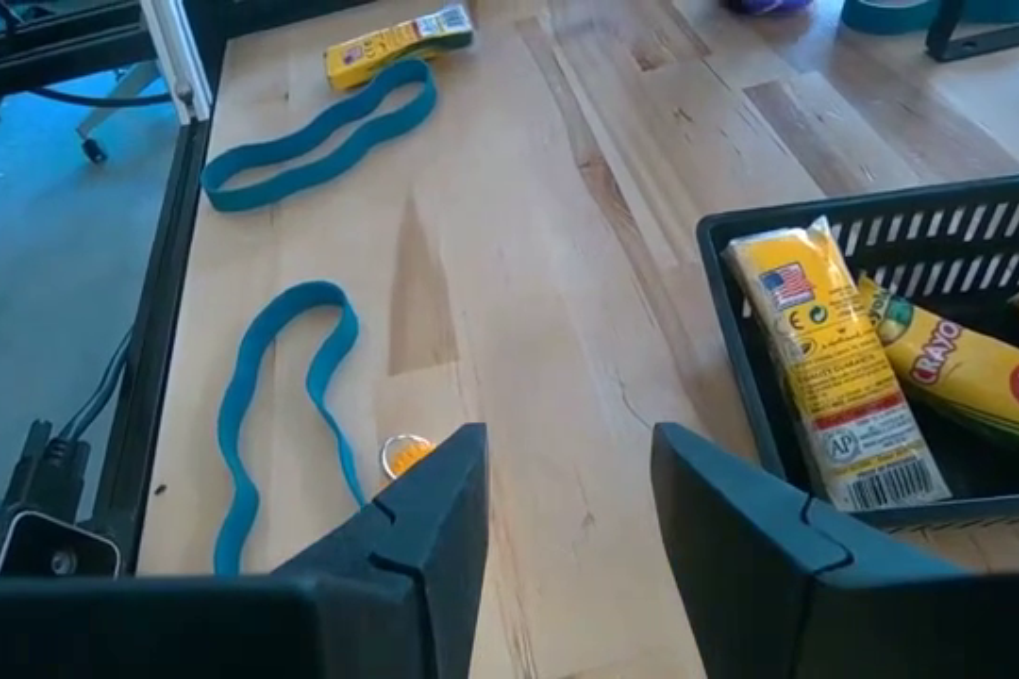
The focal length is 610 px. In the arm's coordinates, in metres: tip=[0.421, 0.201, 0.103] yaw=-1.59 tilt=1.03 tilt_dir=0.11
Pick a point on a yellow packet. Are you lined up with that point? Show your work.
Yellow packet: at (870, 453)
Going straight down, the gripper lands at: (628, 601)
Error right in the image: about 0.077 m
Error up in the image: about 0.032 m
Image right, in the arm's axes = (cos(yaw), sin(yaw)) = (cos(-1.59), sin(-1.59)) = (-0.019, -1.000)
Image up, in the arm's axes = (-sin(yaw), cos(yaw)) = (1.000, -0.019)
Move = error right * image right + error up * image up = 0.077 * (-0.019, -1.000) + 0.032 * (1.000, -0.019) = (0.031, -0.078) m
Target = tip + move = (0.421, 0.201) + (0.031, -0.078) = (0.452, 0.123) m
Distance to move = sqrt(0.031^2 + (-0.078)^2) = 0.084 m
Lined up (within 0.02 m)? 0.084 >= 0.02, so no
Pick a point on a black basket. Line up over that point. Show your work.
Black basket: at (953, 242)
Going straight down, the gripper lands at: (628, 601)
Error right in the image: about 0.130 m
Error up in the image: about 0.109 m
Image right, in the arm's axes = (cos(yaw), sin(yaw)) = (cos(-1.59), sin(-1.59)) = (-0.019, -1.000)
Image up, in the arm's axes = (-sin(yaw), cos(yaw)) = (1.000, -0.019)
Move = error right * image right + error up * image up = 0.130 * (-0.019, -1.000) + 0.109 * (1.000, -0.019) = (0.107, -0.132) m
Target = tip + move = (0.421, 0.201) + (0.107, -0.132) = (0.528, 0.069) m
Distance to move = sqrt(0.107^2 + (-0.132)^2) = 0.170 m
Lined up before the move (within 0.02 m)? 0.170 >= 0.02, so no
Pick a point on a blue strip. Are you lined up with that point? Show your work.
Blue strip: at (261, 153)
Going straight down, the gripper lands at: (628, 601)
Error right in the image: about -0.188 m
Error up in the image: about 0.255 m
Image right, in the arm's axes = (cos(yaw), sin(yaw)) = (cos(-1.59), sin(-1.59)) = (-0.019, -1.000)
Image up, in the arm's axes = (-sin(yaw), cos(yaw)) = (1.000, -0.019)
Move = error right * image right + error up * image up = -0.188 * (-0.019, -1.000) + 0.255 * (1.000, -0.019) = (0.259, 0.183) m
Target = tip + move = (0.421, 0.201) + (0.259, 0.183) = (0.680, 0.384) m
Distance to move = sqrt(0.259^2 + 0.183^2) = 0.317 m
Lined up (within 0.02 m)? 0.317 >= 0.02, so no
